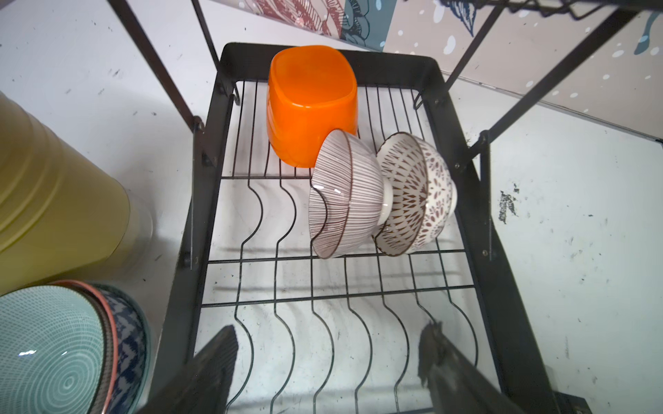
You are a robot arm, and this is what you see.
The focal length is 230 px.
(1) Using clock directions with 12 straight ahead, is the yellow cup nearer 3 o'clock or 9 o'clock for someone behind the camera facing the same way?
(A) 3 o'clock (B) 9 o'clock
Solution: (B) 9 o'clock
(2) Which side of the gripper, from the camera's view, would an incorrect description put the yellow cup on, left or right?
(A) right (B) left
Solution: (A) right
